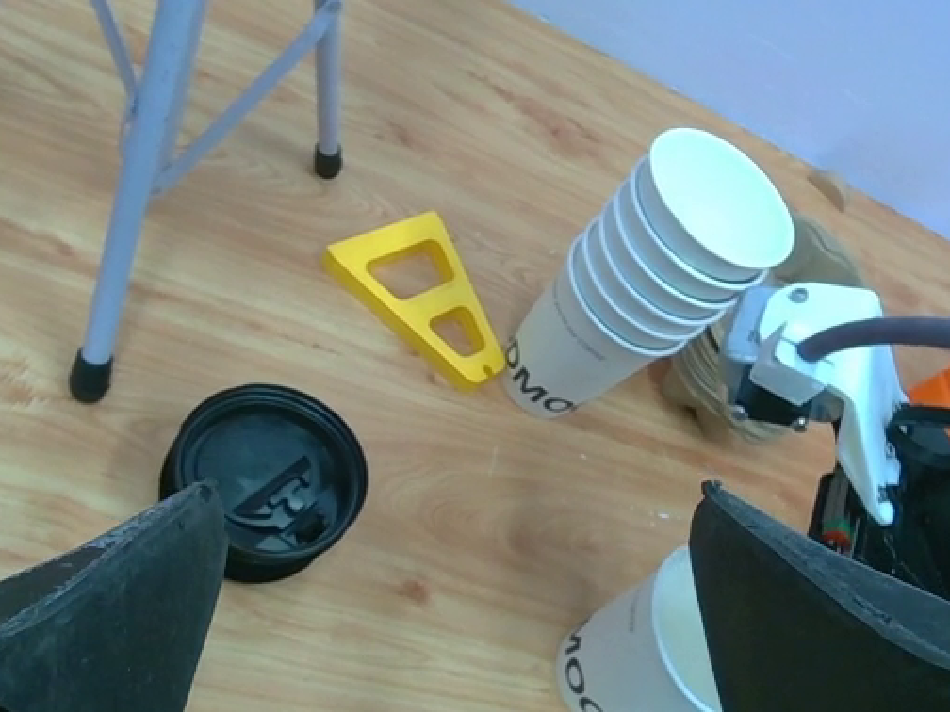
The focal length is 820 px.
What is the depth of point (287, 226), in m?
0.528
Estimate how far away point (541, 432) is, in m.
0.544
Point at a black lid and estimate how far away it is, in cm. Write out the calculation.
Location: (264, 441)
Endpoints: (206, 399), (324, 549)
Span in pixels = √((324 - 206)² + (549 - 399)²) = 191 px
Real span ≈ 9.0 cm
Depth = focal length × real span / span in pixels = 820 × 9.0 / 191 = 38.6 cm
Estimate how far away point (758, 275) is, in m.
0.416
